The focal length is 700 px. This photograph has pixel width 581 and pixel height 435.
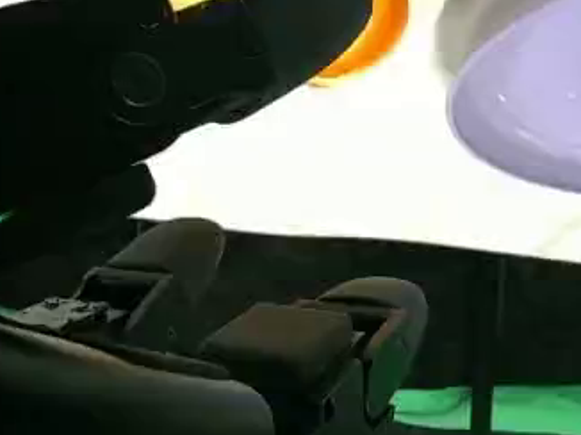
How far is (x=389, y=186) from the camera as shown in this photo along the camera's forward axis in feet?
1.530

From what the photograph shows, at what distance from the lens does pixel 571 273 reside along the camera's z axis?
0.880 m

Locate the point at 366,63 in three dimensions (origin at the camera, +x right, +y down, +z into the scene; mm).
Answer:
(29, -60, 274)

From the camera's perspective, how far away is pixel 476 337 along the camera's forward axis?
0.847m

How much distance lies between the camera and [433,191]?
464 mm

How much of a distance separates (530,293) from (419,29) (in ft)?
2.134

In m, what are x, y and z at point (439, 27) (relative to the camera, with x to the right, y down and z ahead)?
(0.063, -0.081, 0.298)

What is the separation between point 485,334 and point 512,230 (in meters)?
0.362

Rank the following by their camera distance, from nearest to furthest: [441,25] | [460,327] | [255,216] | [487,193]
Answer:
[441,25], [487,193], [255,216], [460,327]

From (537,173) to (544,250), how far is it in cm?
21.1

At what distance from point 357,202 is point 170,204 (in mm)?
148

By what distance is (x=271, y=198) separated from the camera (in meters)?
0.516

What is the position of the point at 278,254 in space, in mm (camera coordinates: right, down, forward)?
(-14, 44, 837)

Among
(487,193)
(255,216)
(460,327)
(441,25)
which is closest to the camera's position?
(441,25)

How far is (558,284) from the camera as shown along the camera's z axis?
2.878ft

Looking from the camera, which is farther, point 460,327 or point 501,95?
point 460,327

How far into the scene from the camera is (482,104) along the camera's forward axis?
1.061 feet

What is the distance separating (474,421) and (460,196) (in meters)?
0.444

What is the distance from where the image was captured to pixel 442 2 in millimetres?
283

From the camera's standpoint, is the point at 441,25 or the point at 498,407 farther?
the point at 498,407

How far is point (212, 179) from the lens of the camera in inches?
19.31

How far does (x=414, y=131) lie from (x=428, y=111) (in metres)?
0.025

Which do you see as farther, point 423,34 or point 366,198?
point 366,198
